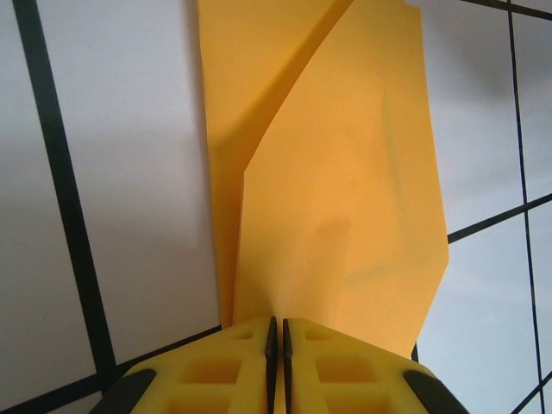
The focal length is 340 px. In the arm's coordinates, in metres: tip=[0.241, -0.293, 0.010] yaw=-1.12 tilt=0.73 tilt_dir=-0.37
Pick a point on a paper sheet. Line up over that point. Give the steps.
Paper sheet: pixel (345, 198)
Where the gripper would land: (276, 331)
Gap right in the image ≈ 0.025 m
Gap up in the image ≈ 0.038 m
Image right, in the arm's axes = (cos(yaw), sin(yaw)) = (cos(-1.12), sin(-1.12)) = (0.436, -0.900)
Image up, in the arm's axes = (-sin(yaw), cos(yaw)) = (0.900, 0.436)
Move = gap right * image right + gap up * image up = 0.025 * (0.436, -0.900) + 0.038 * (0.900, 0.436) = (0.045, -0.006) m
New position = tip + move = (0.241, -0.293) + (0.045, -0.006) = (0.286, -0.299) m
Distance to move = sqrt(0.045^2 + (-0.006)^2) = 0.045 m
Lined up already (within 0.02 m)? 0.045 >= 0.02, so no
